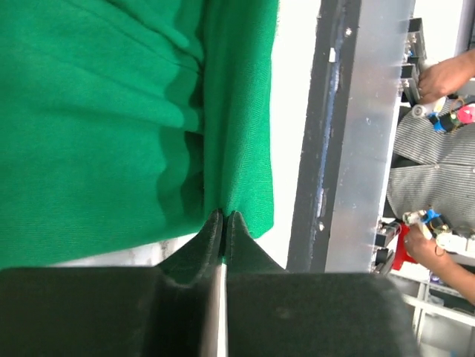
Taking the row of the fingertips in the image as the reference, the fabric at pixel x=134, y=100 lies above it.
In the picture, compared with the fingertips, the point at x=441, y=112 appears higher.
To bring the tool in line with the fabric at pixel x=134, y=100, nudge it left.
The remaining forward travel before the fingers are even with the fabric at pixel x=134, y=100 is 30 millimetres.
